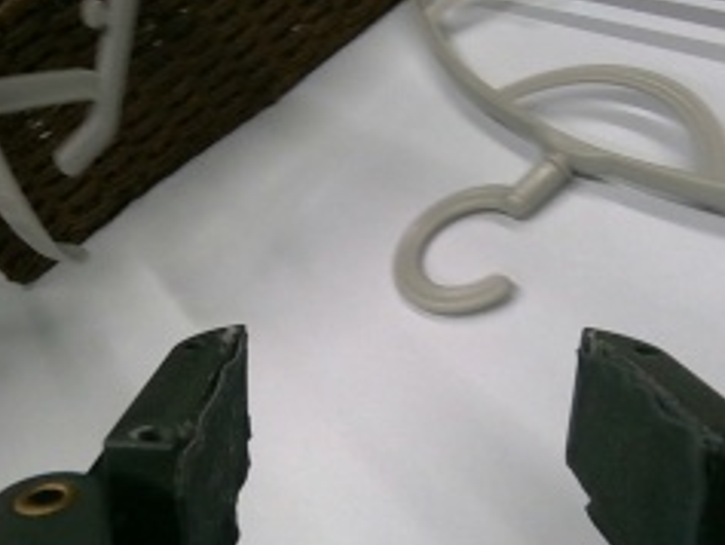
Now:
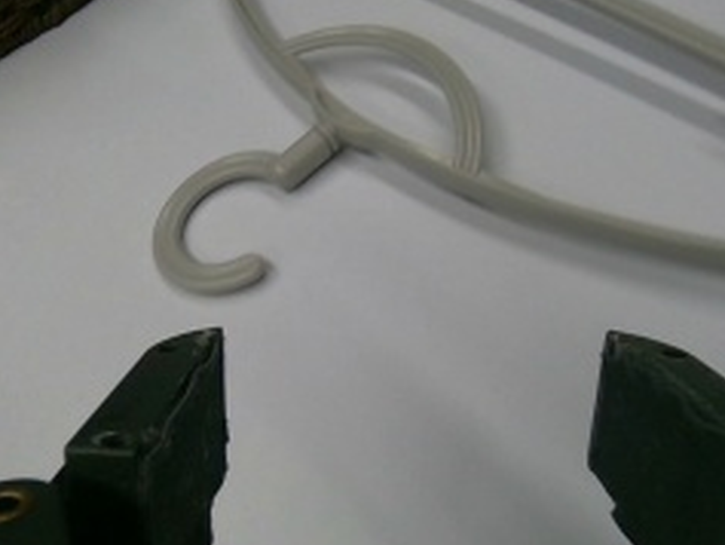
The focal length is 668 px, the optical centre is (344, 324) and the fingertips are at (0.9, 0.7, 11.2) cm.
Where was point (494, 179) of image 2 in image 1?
out of view
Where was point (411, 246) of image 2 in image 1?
[659, 259]
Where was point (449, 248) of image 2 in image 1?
[700, 258]
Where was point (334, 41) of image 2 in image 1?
[548, 84]
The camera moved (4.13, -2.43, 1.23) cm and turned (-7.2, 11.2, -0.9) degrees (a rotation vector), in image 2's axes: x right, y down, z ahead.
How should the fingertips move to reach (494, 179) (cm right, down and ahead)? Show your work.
Match in image 1: out of view, so can't triangulate
Depth: about 22.4 cm
Right of the camera = (x - centre x) * depth / focal length = (494 - 344) * 22.4 / 668 = 5.0 cm
Down from the camera = (y - centre y) * depth / focal length = (179 - 324) * 22.4 / 668 = -4.9 cm
Offset = (right, down, depth) - fingertips = (5.0, -4.9, 22.4) - (0.9, 0.7, 11.2) = (4.1, -5.6, 11.2) cm
Would closing now pinch that exact spot? no
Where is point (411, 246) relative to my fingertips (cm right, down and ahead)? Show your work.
Match in image 1: (659, 259)
Lens distortion: small
Without the rotation = (659, 259) rotated by (7.2, -11.2, 0.9) degrees = (517, 184)
Parallax in x = 517 - 411 = 106 px
Pixels from centre = 517 - 344 = 173 px
Depth = (focal length * move right - pixels from centre * move ahead) / parallax = (668 * 4.13 - 173 * 1.23) / 106 = (2758.84 - 212.79) / 106 = 2546.05 / 106 = 24.0 cm
Right of the camera = (x - centre x) * depth / focal length = (411 - 344) * 24.0 / 668 = 2.4 cm
Down from the camera = (y - centre y) * depth / focal length = (246 - 324) * 24.0 / 668 = -2.8 cm
Offset = (right, down, depth) - fingertips = (2.4, -2.8, 24.0) - (0.9, 0.7, 11.2) = (1.5, -3.5, 12.8) cm
Would closing now pinch that exact spot? no
